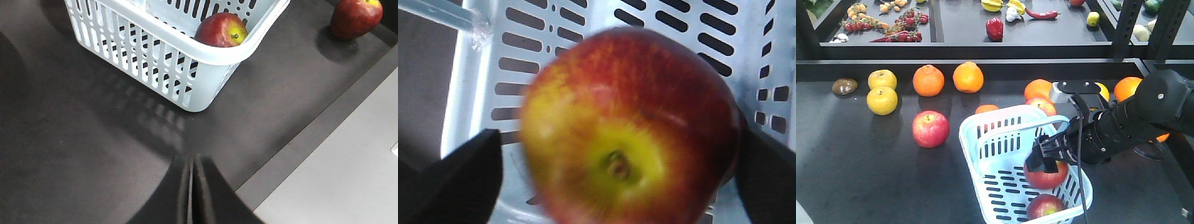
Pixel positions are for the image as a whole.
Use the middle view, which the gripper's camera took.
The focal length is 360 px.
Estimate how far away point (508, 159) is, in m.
0.23
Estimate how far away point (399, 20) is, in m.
0.45
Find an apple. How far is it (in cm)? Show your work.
Location: (631, 138)
Edge pixels: (534, 81), (712, 196)
Apparent size = sqrt((712 - 534)^2 + (196 - 81)^2) = 212 px
Physical size ≈ 6.7 cm
Distance from the camera = focal length * physical size / apparent size = 360 * 6.7 / 212 = 11.4 cm
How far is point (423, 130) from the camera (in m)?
0.42
